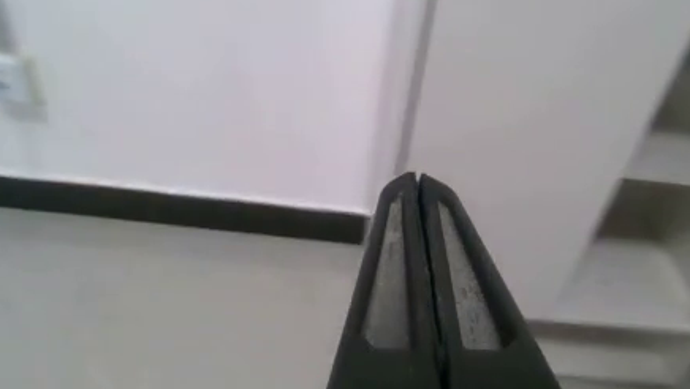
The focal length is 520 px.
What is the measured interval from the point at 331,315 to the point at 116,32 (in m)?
0.456

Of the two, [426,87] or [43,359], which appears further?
[43,359]

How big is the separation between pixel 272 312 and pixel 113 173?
1.020ft

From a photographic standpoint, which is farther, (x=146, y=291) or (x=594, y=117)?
(x=146, y=291)

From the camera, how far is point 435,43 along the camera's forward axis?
0.408 m

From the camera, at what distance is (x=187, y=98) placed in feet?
2.308

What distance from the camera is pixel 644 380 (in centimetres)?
68.8

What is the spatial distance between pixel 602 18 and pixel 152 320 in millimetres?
623

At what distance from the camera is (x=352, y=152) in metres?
0.739

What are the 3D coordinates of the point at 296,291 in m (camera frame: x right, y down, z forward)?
(-0.068, 0.140, 0.745)

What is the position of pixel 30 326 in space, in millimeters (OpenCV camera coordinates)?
(-399, 169, 676)

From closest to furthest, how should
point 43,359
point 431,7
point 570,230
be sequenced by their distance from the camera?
point 431,7 < point 570,230 < point 43,359

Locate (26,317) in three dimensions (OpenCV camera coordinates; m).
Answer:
(-0.410, 0.159, 0.685)

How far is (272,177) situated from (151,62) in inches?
8.68

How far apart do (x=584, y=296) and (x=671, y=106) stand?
28.1 centimetres

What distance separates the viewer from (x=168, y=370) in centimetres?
64.5

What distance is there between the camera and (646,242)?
2.313ft

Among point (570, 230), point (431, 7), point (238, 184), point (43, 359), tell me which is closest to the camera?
point (431, 7)

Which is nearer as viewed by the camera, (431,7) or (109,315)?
(431,7)

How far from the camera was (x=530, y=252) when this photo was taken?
0.546 meters

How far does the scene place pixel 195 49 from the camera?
0.666 meters

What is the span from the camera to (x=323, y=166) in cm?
75.6

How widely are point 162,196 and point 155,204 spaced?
0.018 m
